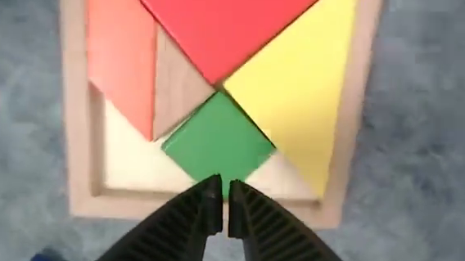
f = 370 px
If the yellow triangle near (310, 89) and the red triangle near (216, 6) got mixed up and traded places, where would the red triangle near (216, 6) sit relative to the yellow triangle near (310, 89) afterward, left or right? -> Right.
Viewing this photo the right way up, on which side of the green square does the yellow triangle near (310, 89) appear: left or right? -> Right.
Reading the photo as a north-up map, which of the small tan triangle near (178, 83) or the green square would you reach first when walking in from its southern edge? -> The green square.
